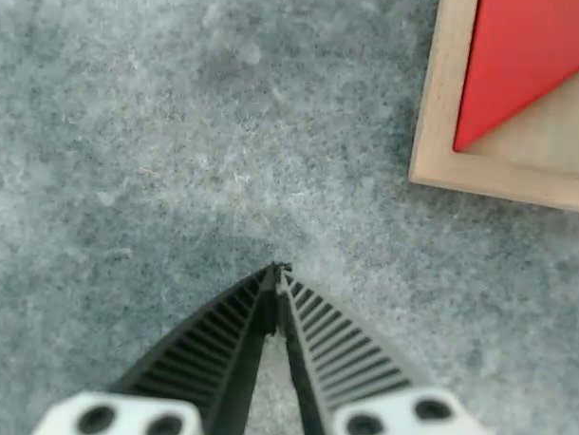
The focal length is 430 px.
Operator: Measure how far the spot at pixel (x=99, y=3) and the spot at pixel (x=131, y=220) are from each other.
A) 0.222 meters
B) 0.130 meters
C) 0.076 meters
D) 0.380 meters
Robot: C)
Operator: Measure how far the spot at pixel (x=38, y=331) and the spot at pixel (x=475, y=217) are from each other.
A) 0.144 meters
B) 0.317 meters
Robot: A)
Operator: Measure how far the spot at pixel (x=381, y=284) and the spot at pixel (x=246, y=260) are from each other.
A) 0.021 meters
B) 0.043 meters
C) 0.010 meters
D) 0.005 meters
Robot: B)
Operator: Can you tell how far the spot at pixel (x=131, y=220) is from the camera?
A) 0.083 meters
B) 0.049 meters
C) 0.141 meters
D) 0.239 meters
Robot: C)
